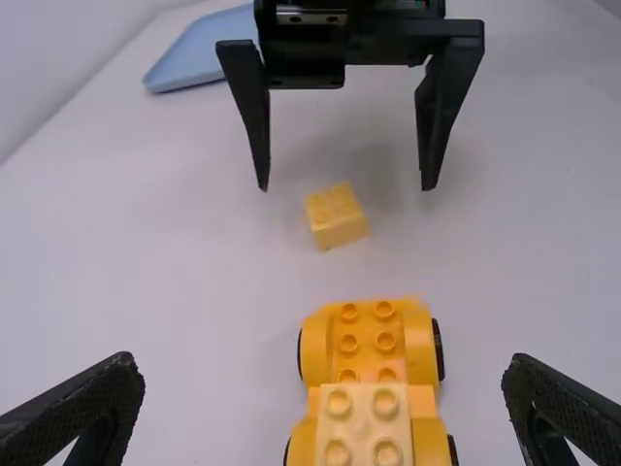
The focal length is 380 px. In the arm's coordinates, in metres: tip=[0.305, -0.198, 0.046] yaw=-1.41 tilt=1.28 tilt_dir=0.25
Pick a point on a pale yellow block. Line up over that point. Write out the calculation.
Pale yellow block: at (364, 426)
Spot straight below the gripper: (359, 436)
Offset right in the image ≈ 0.001 m
Offset up in the image ≈ 0.003 m
Image right, in the arm's axes = (cos(yaw), sin(yaw)) = (cos(-1.41), sin(-1.41)) = (0.160, -0.987)
Image up, in the arm's axes = (-sin(yaw), cos(yaw)) = (0.987, 0.160)
Move = offset right · image right + offset up · image up = 0.001 · (0.160, -0.987) + 0.003 · (0.987, 0.160) = (0.003, -0.001) m
New position = tip + move = (0.305, -0.198) + (0.003, -0.001) = (0.308, -0.199) m
Distance to move = √(0.003² + (-0.001)²) = 0.003 m
Lined up before the move (within 0.02 m)? 0.003 < 0.02, so yes
